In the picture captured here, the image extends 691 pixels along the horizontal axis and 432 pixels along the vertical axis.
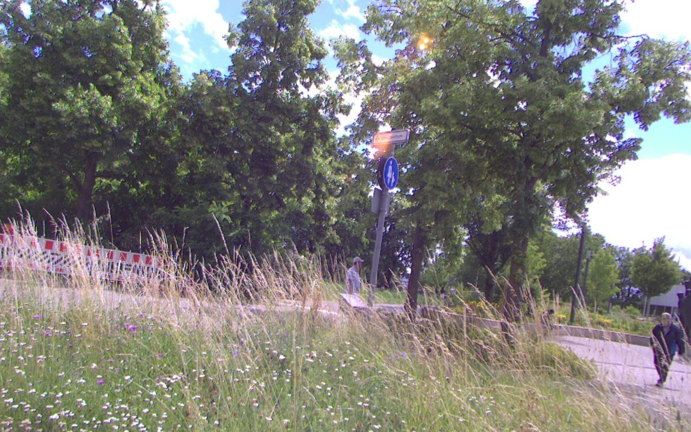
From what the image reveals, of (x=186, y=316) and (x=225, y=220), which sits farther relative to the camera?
(x=225, y=220)

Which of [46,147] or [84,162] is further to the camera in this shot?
[84,162]

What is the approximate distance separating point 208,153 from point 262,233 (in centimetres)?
333

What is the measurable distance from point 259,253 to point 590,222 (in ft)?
57.4

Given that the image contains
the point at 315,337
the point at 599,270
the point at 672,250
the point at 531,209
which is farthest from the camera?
the point at 599,270

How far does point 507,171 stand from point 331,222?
32.3ft

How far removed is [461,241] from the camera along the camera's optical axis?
1802 cm

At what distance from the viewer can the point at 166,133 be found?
688 inches

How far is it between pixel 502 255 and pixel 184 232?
18288mm

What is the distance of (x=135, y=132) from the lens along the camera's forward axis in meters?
16.1

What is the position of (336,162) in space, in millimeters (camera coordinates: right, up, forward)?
(-701, 3433, 34950)

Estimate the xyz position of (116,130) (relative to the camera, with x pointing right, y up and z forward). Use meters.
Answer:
(-7.30, 2.61, 16.03)

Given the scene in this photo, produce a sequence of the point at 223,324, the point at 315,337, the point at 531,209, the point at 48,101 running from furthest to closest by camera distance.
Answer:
1. the point at 48,101
2. the point at 531,209
3. the point at 223,324
4. the point at 315,337

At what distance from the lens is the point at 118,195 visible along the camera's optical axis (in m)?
20.7

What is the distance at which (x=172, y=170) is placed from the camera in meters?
17.3

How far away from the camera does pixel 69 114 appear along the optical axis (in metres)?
14.1

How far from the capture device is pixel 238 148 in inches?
706

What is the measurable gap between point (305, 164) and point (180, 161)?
437 cm

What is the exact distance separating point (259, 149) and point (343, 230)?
21.6 meters

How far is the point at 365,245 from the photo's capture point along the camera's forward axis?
137ft

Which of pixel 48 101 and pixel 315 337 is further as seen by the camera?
pixel 48 101

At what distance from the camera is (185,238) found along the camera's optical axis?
1885 cm

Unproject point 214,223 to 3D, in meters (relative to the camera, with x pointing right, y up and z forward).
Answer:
(-4.23, -0.22, 16.18)
